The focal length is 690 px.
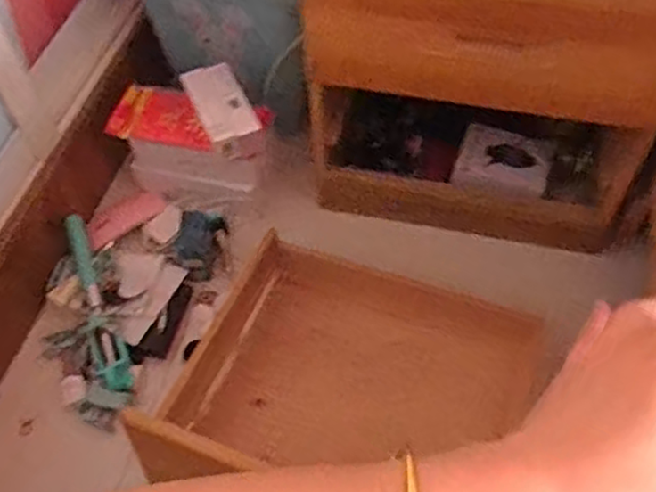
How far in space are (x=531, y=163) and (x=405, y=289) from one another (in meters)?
0.244

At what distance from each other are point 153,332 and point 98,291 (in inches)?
3.51

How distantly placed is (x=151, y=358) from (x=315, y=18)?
1.500 ft

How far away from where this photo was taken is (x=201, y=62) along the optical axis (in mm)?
954

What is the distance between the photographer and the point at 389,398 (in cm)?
93.3

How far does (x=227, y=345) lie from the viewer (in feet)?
2.826

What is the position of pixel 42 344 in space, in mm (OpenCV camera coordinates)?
(-357, 123, 862)

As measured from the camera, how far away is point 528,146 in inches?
37.78

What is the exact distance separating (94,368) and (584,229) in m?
0.638

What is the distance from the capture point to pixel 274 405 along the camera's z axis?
2.946 feet

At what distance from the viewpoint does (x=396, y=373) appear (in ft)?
3.067

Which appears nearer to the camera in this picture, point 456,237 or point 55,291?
point 55,291

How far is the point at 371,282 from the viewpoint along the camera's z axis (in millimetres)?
921

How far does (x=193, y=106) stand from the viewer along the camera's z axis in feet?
2.995

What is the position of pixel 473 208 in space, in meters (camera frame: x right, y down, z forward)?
(0.197, -0.051, 0.933)

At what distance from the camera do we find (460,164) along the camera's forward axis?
3.070 ft

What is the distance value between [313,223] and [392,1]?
372mm

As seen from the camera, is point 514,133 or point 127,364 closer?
point 127,364

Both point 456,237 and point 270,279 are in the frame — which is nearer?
point 270,279

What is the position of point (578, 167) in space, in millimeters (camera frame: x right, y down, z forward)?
(346, -109, 950)

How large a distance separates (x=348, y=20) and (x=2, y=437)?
2.004 ft
